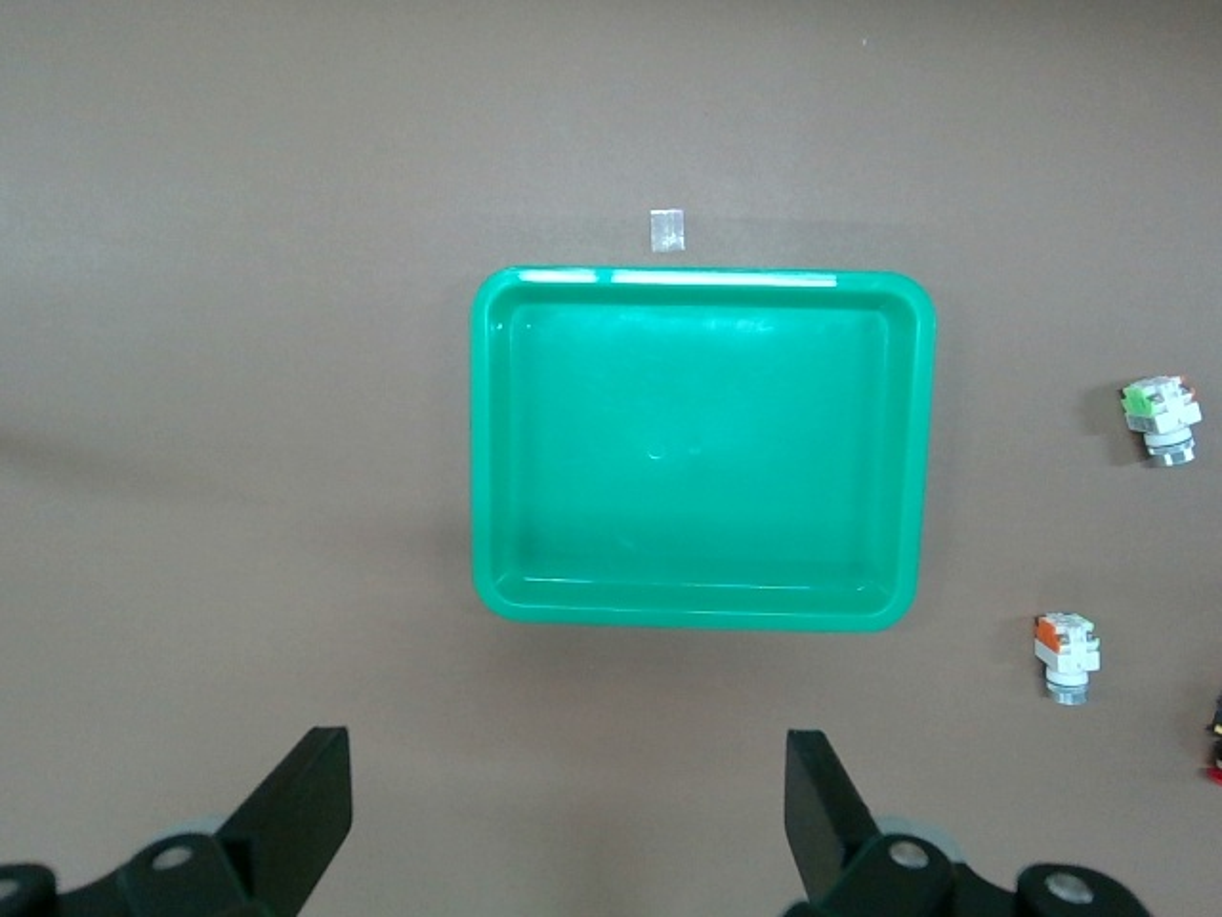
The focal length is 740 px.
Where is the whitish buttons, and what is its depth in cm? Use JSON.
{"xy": [1066, 654], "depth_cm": 55.3}
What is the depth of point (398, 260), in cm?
55.8
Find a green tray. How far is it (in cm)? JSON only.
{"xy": [701, 451], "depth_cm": 57.3}
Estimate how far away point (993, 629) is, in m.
0.583
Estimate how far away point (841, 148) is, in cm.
53.1
